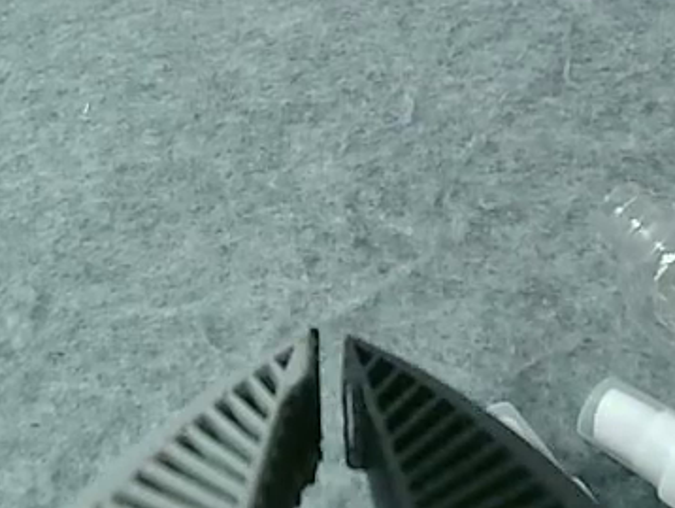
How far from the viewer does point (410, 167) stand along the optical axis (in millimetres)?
252

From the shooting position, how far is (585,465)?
196 millimetres

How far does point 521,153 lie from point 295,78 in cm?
8.4

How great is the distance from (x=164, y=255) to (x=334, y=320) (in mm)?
58

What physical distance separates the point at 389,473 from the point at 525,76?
0.189 meters

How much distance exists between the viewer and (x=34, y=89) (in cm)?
30.6

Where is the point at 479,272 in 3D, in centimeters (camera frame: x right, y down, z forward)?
(3.8, 0.5, 22.8)

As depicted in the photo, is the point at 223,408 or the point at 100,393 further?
the point at 100,393

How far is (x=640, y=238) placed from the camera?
221mm

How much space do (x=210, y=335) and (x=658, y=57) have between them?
6.22 inches

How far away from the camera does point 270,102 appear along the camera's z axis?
28.1 cm

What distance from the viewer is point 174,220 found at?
26.1 centimetres

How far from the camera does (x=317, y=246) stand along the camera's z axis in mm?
244

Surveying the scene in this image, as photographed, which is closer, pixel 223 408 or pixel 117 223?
pixel 223 408

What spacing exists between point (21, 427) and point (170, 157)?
0.299 ft

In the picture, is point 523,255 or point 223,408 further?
point 523,255

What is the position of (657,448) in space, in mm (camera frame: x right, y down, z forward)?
(69, 42, 181)

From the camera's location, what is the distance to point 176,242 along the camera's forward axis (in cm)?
25.7

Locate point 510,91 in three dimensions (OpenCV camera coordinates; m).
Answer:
(0.054, -0.051, 0.260)

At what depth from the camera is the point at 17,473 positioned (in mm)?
229

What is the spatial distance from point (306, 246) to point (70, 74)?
0.398ft
